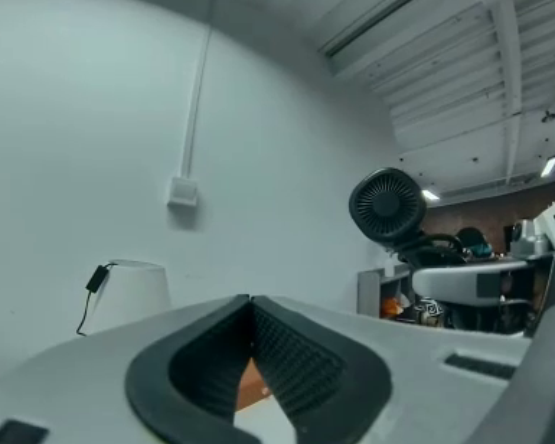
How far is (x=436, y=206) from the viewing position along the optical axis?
4.570 metres

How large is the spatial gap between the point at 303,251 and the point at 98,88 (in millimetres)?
1010

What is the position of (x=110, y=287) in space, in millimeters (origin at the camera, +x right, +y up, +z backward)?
(-342, -148, -375)

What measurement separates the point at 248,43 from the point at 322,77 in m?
0.592

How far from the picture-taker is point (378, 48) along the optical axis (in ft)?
3.687

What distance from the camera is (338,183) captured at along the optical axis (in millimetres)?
1197

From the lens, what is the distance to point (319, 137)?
1.143 metres

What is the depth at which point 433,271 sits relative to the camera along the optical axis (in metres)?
0.179

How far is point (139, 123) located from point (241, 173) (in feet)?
1.338

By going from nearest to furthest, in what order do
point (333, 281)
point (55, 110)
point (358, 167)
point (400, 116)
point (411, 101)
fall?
1. point (55, 110)
2. point (333, 281)
3. point (358, 167)
4. point (411, 101)
5. point (400, 116)

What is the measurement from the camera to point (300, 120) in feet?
3.482

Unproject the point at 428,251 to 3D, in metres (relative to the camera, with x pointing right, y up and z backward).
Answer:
(0.153, -0.033, -0.203)

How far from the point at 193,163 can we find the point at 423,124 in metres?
2.870

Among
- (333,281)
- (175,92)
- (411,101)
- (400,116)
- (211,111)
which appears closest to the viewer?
(175,92)

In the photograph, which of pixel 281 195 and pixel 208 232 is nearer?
pixel 208 232

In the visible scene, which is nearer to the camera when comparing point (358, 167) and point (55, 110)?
point (55, 110)

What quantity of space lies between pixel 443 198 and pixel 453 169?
115.4cm

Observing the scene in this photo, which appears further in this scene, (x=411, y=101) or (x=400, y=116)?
(x=400, y=116)

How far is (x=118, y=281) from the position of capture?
0.385 meters

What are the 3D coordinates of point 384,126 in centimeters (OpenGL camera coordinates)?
(100.5, 85.6, -181.0)

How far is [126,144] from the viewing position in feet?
1.791

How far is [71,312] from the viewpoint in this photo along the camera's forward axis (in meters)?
0.423

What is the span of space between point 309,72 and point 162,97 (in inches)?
38.40
